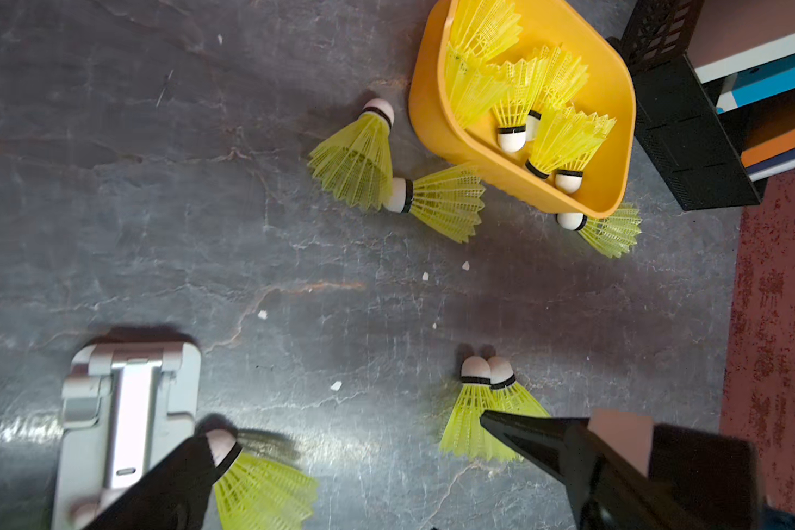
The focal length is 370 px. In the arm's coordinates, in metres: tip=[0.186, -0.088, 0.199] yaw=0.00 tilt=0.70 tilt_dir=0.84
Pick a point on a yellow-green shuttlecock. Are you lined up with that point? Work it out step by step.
Yellow-green shuttlecock: pixel (438, 198)
Going straight down, the gripper lands at: (257, 328)
Offset right in the image ≈ 0.131 m
Offset up in the image ≈ 0.091 m
Image right, in the arm's axes = (cos(yaw), sin(yaw)) = (cos(0.00), sin(0.00)) = (1.000, 0.000)
Image up, in the arm's axes = (-sin(yaw), cos(yaw)) = (0.000, 1.000)
Move = offset right · image right + offset up · image up = 0.131 · (1.000, 0.000) + 0.091 · (0.000, 1.000) = (0.131, 0.091) m
New position = tip + move = (0.186, -0.088) + (0.131, 0.091) = (0.317, 0.003) m
Length of the move = √(0.131² + 0.091²) = 0.160 m
Lined up (within 0.02 m)? 0.160 ≥ 0.02, so no
